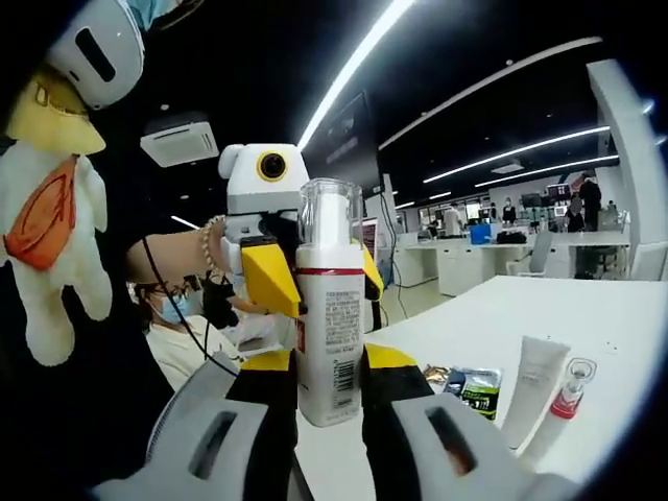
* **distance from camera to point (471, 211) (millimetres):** 5196
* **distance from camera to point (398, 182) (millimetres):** 5533
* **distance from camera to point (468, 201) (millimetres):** 5328
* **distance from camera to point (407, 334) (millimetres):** 615
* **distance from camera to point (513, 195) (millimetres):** 4244
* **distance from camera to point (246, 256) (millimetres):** 112
